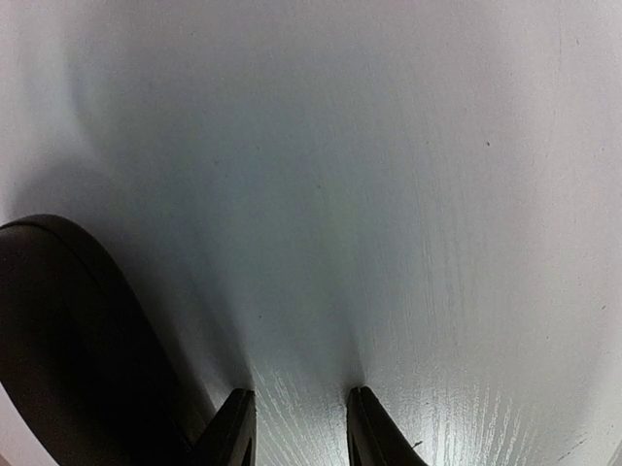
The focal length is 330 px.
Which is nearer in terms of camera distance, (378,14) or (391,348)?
(378,14)

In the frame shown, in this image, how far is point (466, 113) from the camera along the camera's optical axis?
0.069 metres

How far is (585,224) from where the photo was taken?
7.4 cm

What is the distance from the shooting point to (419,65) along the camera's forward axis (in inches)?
2.60

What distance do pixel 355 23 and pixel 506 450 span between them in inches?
6.51

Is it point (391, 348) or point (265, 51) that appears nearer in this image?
point (265, 51)

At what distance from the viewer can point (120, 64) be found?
2.68 inches

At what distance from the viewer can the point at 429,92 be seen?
6.8cm

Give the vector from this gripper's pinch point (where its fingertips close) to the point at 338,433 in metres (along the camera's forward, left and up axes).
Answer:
(0.007, -0.013, -0.017)

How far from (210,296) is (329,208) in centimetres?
3.9

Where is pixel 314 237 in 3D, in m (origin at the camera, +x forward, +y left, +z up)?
(0.080, -0.002, -0.001)

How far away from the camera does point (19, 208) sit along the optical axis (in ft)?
0.267

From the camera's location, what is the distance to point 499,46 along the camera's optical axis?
0.205 ft

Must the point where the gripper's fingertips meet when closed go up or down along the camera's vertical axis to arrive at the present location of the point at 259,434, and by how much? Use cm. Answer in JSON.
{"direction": "down", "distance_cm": 1.9}

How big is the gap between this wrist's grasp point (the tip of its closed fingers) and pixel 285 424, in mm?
15

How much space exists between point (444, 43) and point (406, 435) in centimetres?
12.2

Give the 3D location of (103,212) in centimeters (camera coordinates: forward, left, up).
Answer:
(8.0, 5.5, 0.6)

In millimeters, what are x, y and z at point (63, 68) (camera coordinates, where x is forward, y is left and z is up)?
(68, 67, 46)

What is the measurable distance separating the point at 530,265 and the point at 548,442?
104mm

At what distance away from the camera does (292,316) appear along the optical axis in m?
0.087

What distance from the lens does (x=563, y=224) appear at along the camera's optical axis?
7.5cm

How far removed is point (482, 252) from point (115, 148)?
99 millimetres

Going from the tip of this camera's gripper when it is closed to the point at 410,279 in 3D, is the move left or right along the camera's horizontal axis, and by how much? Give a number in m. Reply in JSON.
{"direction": "right", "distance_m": 0.028}

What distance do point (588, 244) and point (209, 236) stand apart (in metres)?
0.110
